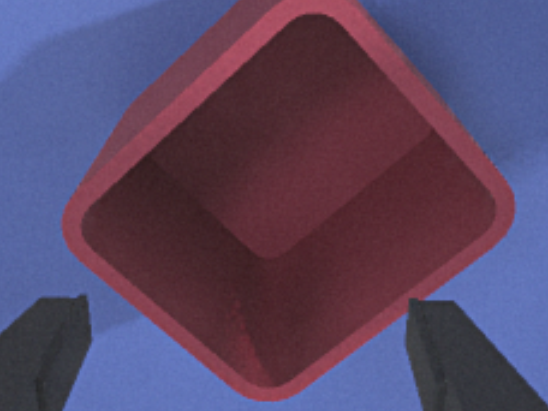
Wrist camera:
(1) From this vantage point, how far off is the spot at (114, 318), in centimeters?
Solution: 28.9 centimeters
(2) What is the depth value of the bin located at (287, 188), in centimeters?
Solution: 26.2 centimeters
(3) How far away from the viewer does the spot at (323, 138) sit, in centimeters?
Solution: 25.3 centimeters
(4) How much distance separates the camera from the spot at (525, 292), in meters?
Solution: 0.285 meters
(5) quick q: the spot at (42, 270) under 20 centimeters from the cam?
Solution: no
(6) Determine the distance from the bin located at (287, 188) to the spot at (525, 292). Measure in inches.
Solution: 4.2 inches
